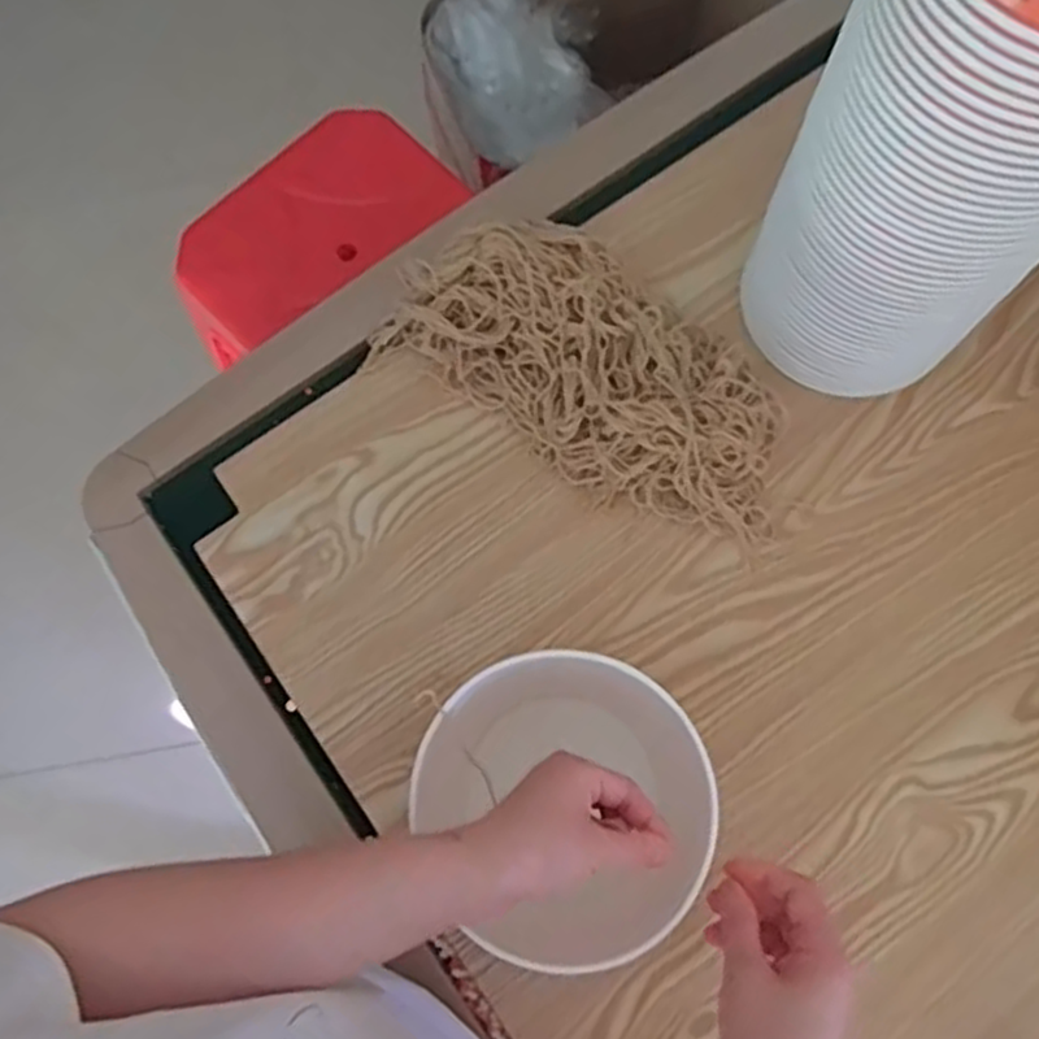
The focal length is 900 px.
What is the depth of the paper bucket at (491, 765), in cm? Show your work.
Edges: (563, 649), (563, 975)
Actual size ≈ 19.6 cm
Size in the image = 975 - 649 = 326 px
Depth = focal length × actual size / size in the image = 900 × 19.6 / 326 = 54.1 cm
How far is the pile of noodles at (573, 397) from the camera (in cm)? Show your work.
Edges: (410, 286), (767, 519)
Actual size ≈ 31.0 cm
Size in the image = √((767 - 410)² + (519 - 286)²) = 426 px
Depth = focal length × actual size / size in the image = 900 × 31.0 / 426 = 65.5 cm
